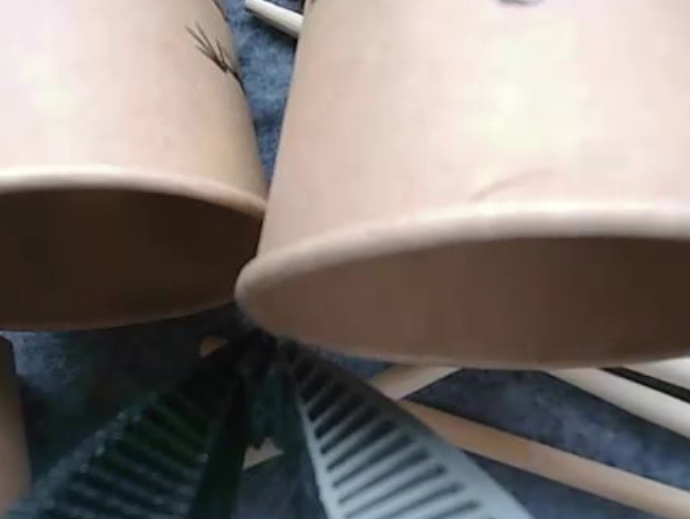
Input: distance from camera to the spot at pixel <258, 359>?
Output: The spot at pixel <258, 359> sits about 12.9 centimetres away.
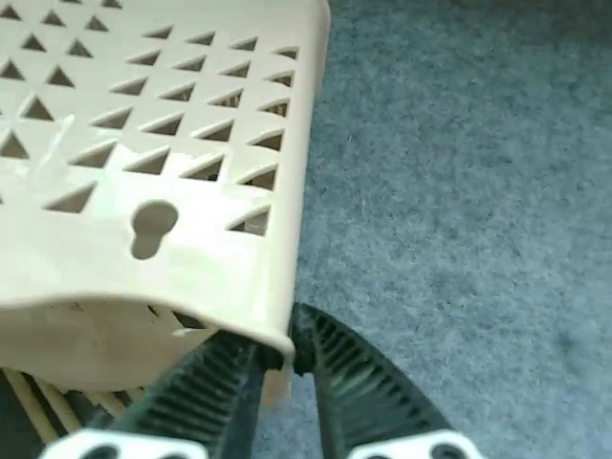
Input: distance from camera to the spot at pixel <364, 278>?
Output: The spot at pixel <364, 278> sits about 21.6 centimetres away.
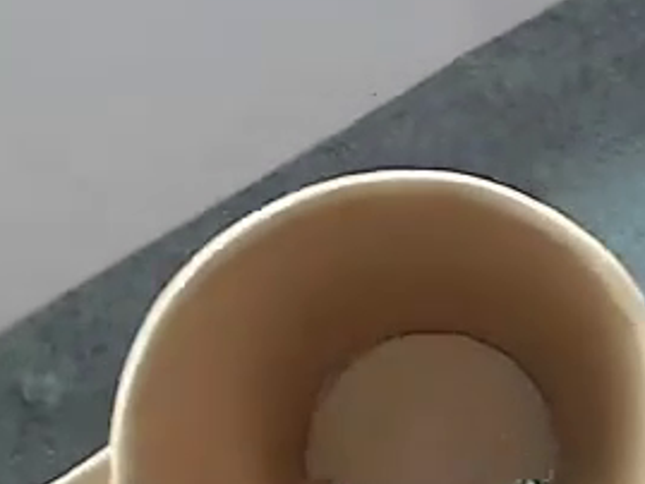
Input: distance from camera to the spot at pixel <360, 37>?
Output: The spot at pixel <360, 37> sits about 50.7 centimetres away.
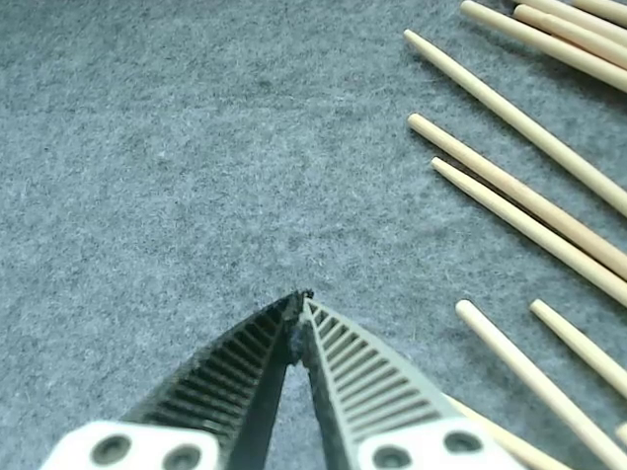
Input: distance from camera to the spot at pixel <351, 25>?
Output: The spot at pixel <351, 25> sits about 20.0 centimetres away.
